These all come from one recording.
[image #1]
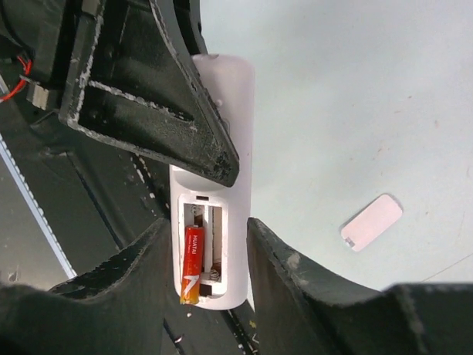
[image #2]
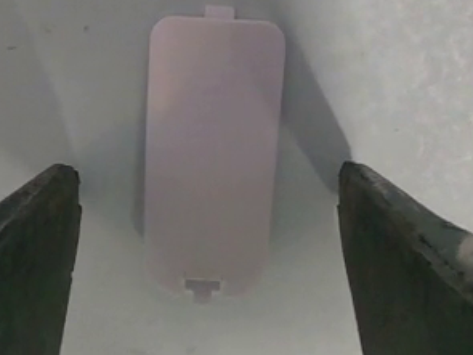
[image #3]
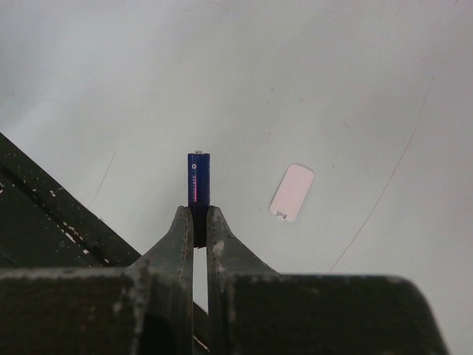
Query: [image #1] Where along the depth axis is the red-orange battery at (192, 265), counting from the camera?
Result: 18.1 cm.
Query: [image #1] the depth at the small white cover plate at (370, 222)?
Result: 32.1 cm.
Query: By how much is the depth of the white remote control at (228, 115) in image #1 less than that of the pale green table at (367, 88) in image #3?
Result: 19.9 cm.
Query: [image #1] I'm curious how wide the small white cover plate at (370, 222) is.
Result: 2.8 cm.
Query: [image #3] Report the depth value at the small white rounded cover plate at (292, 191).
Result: 32.2 cm.
